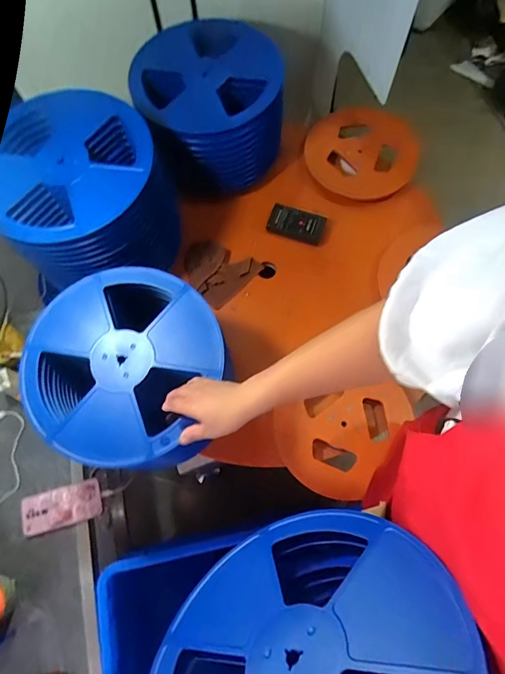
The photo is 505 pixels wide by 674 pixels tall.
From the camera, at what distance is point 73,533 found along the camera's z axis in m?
0.82

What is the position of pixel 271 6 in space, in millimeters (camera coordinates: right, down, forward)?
(49, -871, 1103)

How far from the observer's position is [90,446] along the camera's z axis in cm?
61.9

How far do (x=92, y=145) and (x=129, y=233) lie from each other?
0.16 m

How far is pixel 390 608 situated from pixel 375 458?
40.4cm

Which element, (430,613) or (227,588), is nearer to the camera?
(430,613)

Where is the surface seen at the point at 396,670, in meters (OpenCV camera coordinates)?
(0.118, 0.272, 0.342)

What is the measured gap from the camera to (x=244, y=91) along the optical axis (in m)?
0.85

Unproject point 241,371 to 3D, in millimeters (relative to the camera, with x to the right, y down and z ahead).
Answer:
(-26, 78, 945)

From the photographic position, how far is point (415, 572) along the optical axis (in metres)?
0.40

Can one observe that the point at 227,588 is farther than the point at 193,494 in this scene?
No

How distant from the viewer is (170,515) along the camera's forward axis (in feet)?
4.02

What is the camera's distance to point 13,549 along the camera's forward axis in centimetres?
81.7

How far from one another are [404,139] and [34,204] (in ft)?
2.65

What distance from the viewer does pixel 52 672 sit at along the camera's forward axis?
74.9 centimetres

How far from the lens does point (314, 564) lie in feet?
1.68

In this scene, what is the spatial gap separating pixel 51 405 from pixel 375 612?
0.52 meters

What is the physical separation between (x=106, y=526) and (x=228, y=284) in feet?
2.53

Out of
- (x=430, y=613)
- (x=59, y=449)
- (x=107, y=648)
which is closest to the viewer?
(x=430, y=613)

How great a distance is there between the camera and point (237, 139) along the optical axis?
854 mm

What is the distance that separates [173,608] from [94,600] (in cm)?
14.9

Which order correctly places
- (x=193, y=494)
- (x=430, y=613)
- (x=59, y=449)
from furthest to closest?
(x=193, y=494) > (x=59, y=449) > (x=430, y=613)
